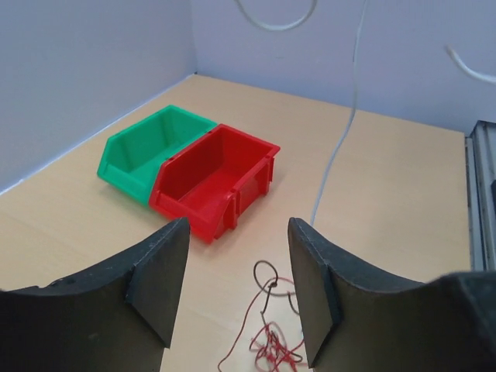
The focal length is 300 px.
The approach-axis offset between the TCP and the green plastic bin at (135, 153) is 30 cm.
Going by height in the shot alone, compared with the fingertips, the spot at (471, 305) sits lower.
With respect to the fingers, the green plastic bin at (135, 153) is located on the left.
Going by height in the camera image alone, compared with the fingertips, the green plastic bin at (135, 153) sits higher.
